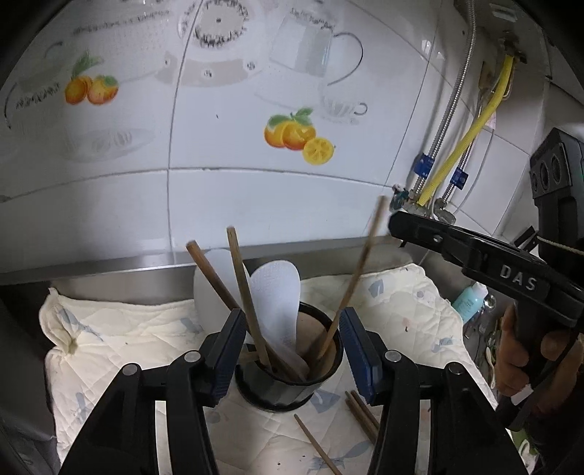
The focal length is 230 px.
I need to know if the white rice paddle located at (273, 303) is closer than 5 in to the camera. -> No
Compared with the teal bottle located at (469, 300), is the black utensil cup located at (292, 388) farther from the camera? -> No
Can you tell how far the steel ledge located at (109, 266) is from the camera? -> 20.9 cm
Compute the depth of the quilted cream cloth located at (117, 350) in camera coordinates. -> 22.4 cm
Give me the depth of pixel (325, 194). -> 31.6 cm
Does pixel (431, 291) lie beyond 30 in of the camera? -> No
